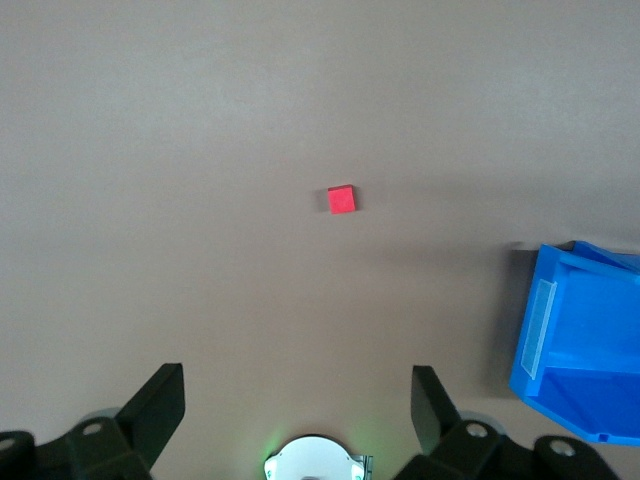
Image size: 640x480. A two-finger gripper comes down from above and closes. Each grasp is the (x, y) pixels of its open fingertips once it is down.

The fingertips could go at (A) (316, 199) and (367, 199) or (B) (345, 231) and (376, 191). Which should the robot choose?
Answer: A

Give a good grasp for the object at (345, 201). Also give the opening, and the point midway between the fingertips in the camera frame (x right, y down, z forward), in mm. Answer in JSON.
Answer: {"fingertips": [[323, 201], [360, 195]], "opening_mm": 55, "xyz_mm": [28, -69, 584]}

